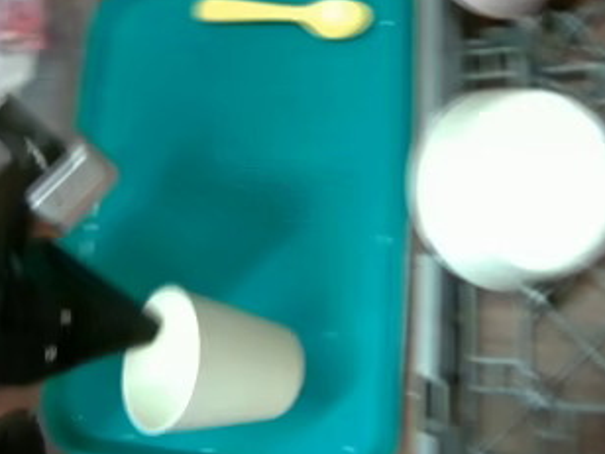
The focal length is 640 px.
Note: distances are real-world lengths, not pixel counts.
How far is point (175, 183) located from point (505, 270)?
12.07 inches

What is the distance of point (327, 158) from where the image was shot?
1.614ft

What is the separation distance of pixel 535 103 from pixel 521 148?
2.7cm

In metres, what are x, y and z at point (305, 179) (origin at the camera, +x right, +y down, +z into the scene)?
(0.003, -0.037, 0.496)

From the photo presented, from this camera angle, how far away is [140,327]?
0.357 metres

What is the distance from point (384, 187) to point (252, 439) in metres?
0.211

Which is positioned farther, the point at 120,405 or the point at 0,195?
the point at 120,405

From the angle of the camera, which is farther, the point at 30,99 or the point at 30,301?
the point at 30,99

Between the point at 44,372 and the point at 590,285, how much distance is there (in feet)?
1.071

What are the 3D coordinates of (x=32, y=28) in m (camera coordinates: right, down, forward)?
(-0.249, -0.184, 0.602)

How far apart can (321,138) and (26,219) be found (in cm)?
24.9

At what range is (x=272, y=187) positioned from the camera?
0.506m

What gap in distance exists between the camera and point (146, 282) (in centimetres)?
53.9

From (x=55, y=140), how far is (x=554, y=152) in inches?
9.82

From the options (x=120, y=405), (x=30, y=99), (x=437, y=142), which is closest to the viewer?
(x=437, y=142)

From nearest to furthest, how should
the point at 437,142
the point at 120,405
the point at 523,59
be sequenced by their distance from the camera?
1. the point at 437,142
2. the point at 523,59
3. the point at 120,405

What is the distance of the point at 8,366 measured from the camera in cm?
30.3

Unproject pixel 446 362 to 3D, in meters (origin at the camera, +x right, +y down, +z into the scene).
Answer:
(0.083, 0.077, 0.361)

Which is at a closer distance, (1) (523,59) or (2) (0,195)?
(2) (0,195)

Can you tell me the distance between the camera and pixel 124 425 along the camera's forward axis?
52.7 centimetres

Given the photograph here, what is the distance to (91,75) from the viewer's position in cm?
58.5

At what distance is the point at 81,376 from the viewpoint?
55.2cm

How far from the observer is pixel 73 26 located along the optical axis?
60.6 cm
